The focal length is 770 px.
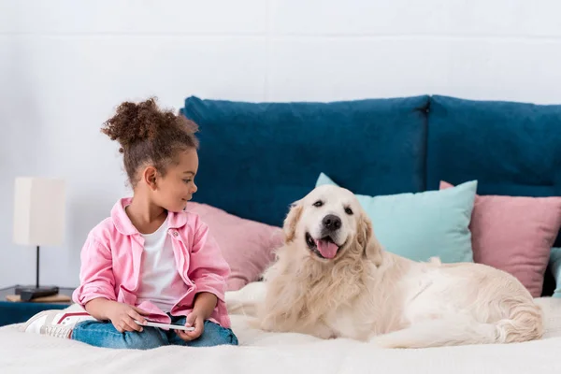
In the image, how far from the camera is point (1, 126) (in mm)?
4004

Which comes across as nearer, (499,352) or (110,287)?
(499,352)

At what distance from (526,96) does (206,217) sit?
1599mm

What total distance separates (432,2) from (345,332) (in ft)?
6.22

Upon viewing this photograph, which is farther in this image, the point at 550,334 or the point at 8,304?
the point at 8,304

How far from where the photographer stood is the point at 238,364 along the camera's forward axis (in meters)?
1.61

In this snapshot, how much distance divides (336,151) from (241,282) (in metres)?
0.75

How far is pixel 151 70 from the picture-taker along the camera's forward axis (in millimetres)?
3859

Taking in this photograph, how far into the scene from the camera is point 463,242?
9.66 ft

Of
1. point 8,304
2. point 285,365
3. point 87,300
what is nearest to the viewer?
point 285,365

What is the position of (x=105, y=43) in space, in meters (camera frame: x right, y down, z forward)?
(-0.89, -0.73, 3.89)

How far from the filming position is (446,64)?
3623 mm

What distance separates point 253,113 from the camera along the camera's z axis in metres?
3.41

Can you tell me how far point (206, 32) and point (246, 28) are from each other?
0.67 feet

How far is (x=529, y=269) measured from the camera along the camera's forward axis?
2928 mm

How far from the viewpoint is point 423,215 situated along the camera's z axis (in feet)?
9.71

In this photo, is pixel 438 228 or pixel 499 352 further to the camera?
pixel 438 228

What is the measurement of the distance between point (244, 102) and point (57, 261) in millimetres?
1344

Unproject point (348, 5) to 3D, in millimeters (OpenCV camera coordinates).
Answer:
(326, -874, 3697)

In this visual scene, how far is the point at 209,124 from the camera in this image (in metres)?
3.42

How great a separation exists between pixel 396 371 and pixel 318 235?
890 mm

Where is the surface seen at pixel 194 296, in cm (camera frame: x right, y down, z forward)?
(-25, 31, 221)

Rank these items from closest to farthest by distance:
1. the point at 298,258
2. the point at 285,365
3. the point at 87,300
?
1. the point at 285,365
2. the point at 87,300
3. the point at 298,258
